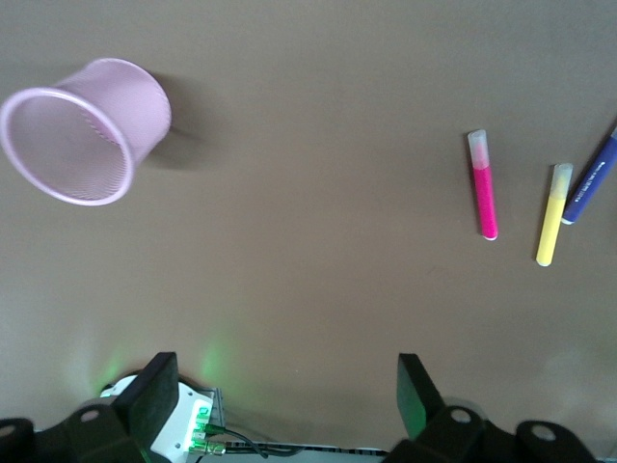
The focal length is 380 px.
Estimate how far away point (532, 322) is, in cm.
50.5
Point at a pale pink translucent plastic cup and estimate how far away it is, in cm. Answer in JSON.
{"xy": [78, 135], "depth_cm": 32.2}
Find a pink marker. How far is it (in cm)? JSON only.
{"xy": [478, 147], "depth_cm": 34.6}
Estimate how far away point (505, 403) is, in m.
0.633
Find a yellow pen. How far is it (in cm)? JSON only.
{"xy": [562, 174], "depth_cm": 35.8}
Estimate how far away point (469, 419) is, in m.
0.102
